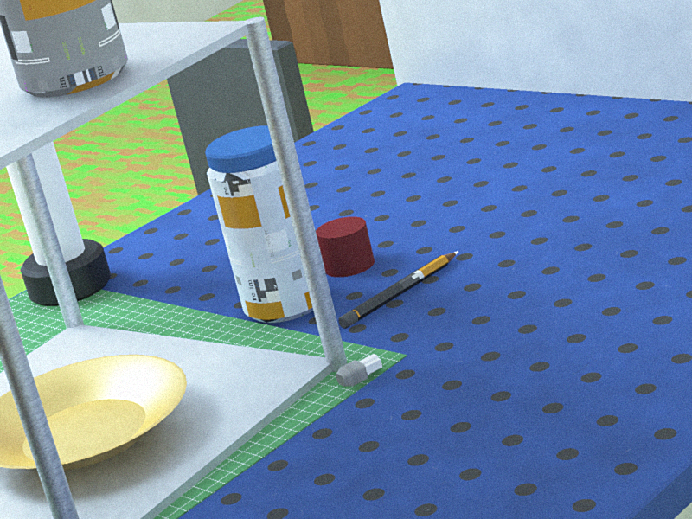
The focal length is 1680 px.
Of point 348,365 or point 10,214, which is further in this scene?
point 10,214

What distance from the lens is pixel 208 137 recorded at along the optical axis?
2.947 m

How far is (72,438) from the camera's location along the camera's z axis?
4.064 ft

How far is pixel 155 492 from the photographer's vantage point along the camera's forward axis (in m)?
1.146

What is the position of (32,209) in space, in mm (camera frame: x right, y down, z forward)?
(-261, -41, 1401)

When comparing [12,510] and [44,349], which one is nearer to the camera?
[12,510]

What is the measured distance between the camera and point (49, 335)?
1456 millimetres

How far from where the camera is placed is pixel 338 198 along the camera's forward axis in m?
1.613

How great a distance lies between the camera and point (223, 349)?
1.336 meters

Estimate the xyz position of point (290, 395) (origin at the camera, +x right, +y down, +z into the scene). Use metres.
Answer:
(-0.041, 0.100, 1.236)

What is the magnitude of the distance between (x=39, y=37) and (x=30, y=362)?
393 millimetres

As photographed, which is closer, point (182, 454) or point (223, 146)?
point (182, 454)

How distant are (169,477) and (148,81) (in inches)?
10.80

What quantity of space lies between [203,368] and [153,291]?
8.03 inches

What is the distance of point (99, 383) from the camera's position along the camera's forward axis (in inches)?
51.19

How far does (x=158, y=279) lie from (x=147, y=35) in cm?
37.0

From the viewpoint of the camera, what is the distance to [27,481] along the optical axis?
120.2 cm

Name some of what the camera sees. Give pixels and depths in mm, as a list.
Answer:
- pencil (394, 290): 1369 mm
- cylinder (345, 246): 1425 mm
